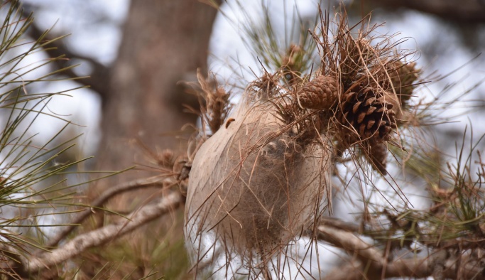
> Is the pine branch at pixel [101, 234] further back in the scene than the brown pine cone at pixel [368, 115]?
Yes
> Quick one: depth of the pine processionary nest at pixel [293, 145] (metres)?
Its depth is about 0.737 metres.
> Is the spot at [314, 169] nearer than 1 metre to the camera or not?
Yes
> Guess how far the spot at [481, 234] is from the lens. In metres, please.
It's roughly 0.864 metres from the lens.
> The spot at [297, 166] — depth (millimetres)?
That's 746 millimetres.
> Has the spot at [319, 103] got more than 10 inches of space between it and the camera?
Yes
